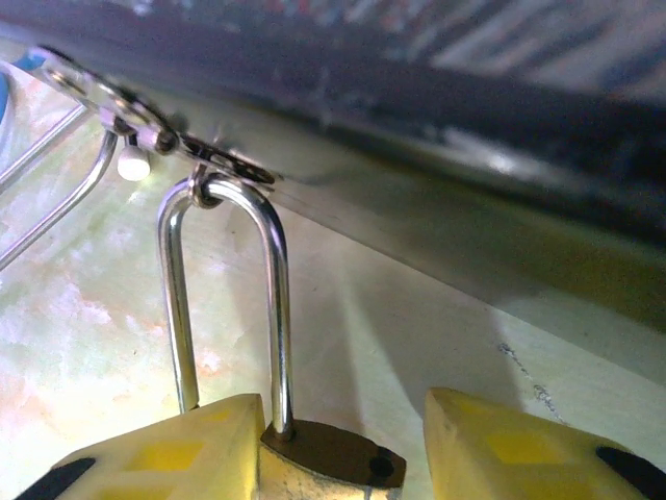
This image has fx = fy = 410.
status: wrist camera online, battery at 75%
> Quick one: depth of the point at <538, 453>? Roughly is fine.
The point at <538, 453> sits about 0.06 metres away.
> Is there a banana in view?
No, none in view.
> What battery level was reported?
75%
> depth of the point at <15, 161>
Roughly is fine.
That's 0.21 metres.
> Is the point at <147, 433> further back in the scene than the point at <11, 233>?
No.
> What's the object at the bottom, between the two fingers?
A padlock.
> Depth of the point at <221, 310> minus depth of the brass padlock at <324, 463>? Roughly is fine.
It's 0.05 metres farther away.
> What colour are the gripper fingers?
They're yellow with black patches.
